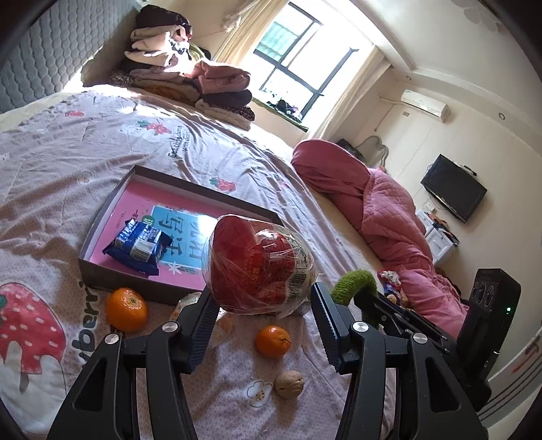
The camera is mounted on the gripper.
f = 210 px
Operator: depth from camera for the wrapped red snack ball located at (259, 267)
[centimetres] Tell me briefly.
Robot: Close to 9.2 cm.
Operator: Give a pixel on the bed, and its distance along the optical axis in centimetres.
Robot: (237, 152), 68.5 cm
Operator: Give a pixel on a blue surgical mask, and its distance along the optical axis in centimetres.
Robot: I don't see any blue surgical mask in this image.
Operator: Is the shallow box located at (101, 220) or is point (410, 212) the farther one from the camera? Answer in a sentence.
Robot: It's point (410, 212).
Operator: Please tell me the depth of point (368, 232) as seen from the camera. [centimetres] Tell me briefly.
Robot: Approximately 72.0 cm.
